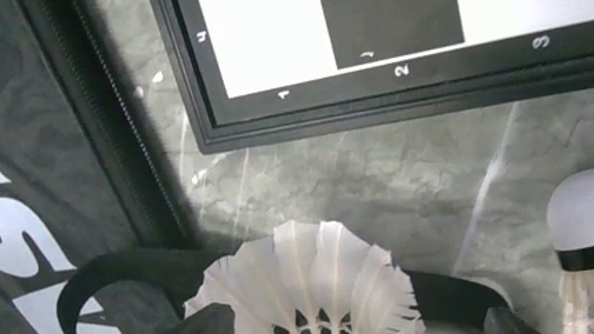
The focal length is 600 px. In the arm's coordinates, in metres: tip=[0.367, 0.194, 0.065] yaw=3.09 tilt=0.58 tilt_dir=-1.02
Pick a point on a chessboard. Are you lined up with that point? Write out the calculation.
Chessboard: at (346, 15)
Where the gripper would land: (395, 267)
Error right in the picture ≈ -0.016 m
Error up in the picture ≈ 0.068 m
Picture right, in the arm's axes = (cos(yaw), sin(yaw)) = (cos(3.09), sin(3.09)) = (-0.999, 0.052)
Picture up, in the arm's axes = (-sin(yaw), cos(yaw)) = (-0.052, -0.999)
Move = error right × picture right + error up × picture up = -0.016 × (-0.999, 0.052) + 0.068 × (-0.052, -0.999) = (0.012, -0.069) m
New position = tip + move = (0.367, 0.194) + (0.012, -0.069) = (0.379, 0.125) m
Distance to move = √(0.012² + (-0.069)²) = 0.070 m
Lined up (within 0.02 m)? 0.070 ≥ 0.02, so no
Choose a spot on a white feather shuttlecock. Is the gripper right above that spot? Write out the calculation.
White feather shuttlecock: at (314, 287)
Where the gripper would land: (395, 267)
Error right in the picture ≈ -0.029 m
Error up in the picture ≈ -0.014 m
Picture right, in the arm's axes = (cos(yaw), sin(yaw)) = (cos(3.09), sin(3.09)) = (-0.999, 0.052)
Picture up, in the arm's axes = (-sin(yaw), cos(yaw)) = (-0.052, -0.999)
Move = error right × picture right + error up × picture up = -0.029 × (-0.999, 0.052) + (-0.014) × (-0.052, -0.999) = (0.030, 0.012) m
New position = tip + move = (0.367, 0.194) + (0.030, 0.012) = (0.397, 0.206) m
Distance to move = √(0.030² + 0.012²) = 0.032 m
Lined up (within 0.02 m)? 0.032 ≥ 0.02, so no
